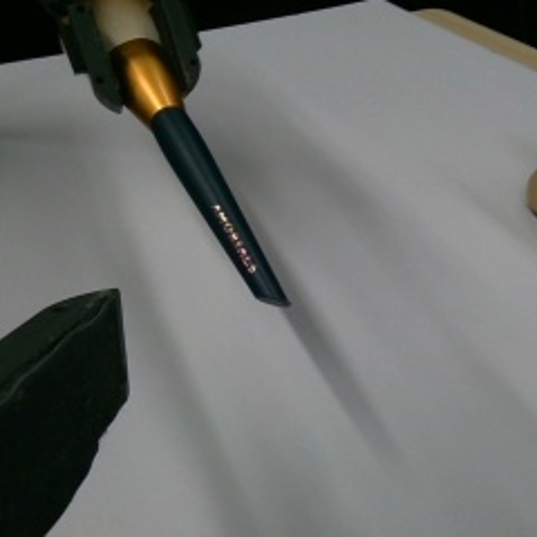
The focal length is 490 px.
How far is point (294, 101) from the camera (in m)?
0.42
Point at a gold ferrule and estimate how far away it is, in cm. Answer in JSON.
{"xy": [151, 90], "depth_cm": 19.8}
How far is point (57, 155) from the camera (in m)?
0.36
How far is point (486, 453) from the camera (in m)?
0.20
